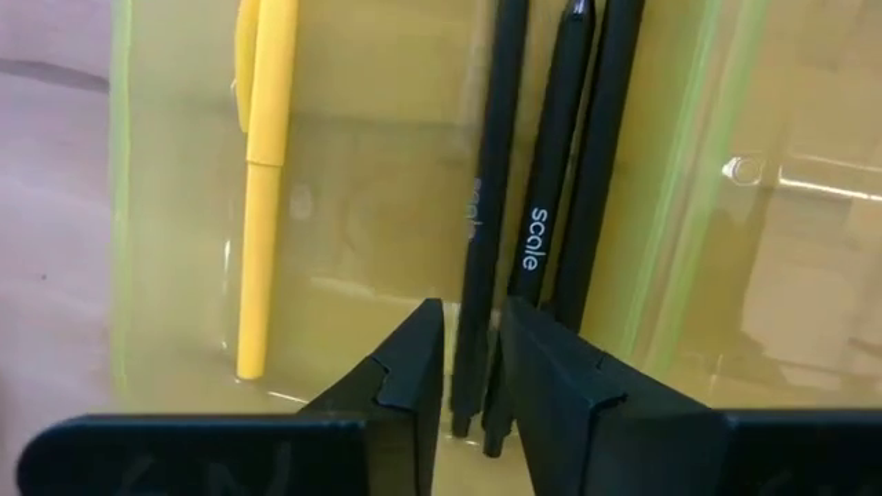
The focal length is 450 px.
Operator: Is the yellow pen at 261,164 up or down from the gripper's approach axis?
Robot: Up.
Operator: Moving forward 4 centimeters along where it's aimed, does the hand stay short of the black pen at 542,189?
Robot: No.
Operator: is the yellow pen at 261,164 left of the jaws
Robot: Yes.
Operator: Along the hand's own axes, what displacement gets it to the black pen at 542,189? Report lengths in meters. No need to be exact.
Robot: Right by 0.02 meters, up by 0.03 meters, forward by 0.03 meters.
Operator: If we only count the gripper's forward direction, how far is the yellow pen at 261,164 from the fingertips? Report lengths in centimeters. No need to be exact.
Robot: 5 centimeters.
